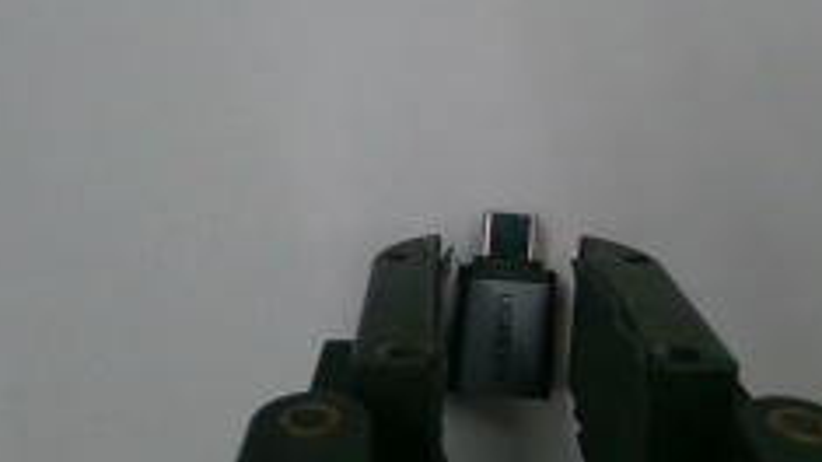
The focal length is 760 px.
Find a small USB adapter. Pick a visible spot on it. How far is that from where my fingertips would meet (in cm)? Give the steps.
Where the fingertips would meet: at (492, 285), depth ≈ 11.2 cm
Small USB adapter: at (508, 285), depth ≈ 8.8 cm
Forward = object depth - fingertip depth = 8.8 - 11.2 = -2.4 cm
Right of the fingertips ≈ 0.0 cm
Down from the fingertips ≈ -0.1 cm
Distance = √(forward² + right² + down²) = √((-2.4)² + 0.0² + (-0.1)²) = 2.4 cm
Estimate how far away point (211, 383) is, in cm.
11.3
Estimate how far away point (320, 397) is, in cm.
6.9
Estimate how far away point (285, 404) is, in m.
0.068
